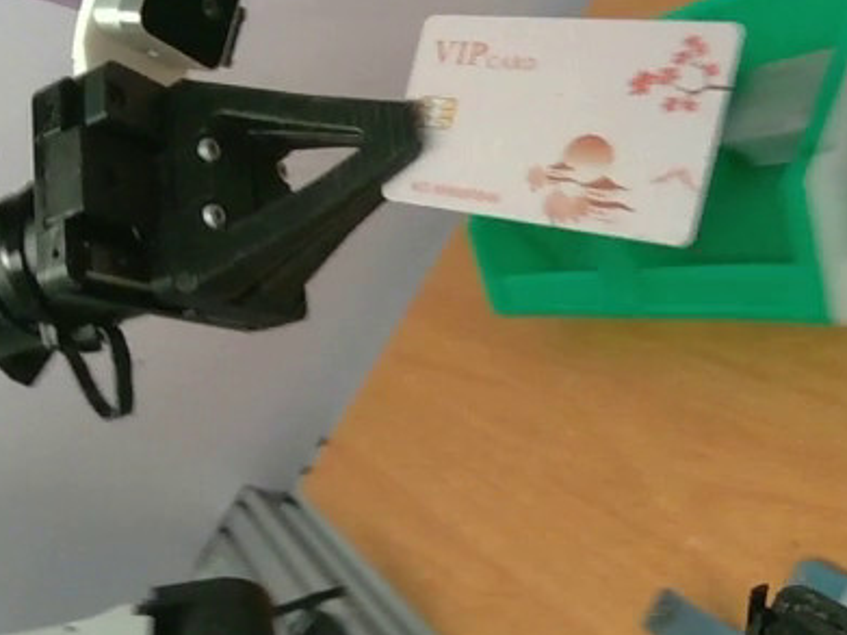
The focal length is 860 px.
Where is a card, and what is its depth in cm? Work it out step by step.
Pixel: (583, 131)
Opposite edges: (545, 224), (578, 21)
Span in the image = sqrt((578 - 545)^2 + (224 - 21)^2) = 206 px
Real span ≈ 5.4 cm
Depth = focal length * real span / span in the image = 860 * 5.4 / 206 = 22.5 cm
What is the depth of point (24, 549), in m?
0.736
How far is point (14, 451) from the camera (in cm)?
71.2
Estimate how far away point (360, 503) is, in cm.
64.6
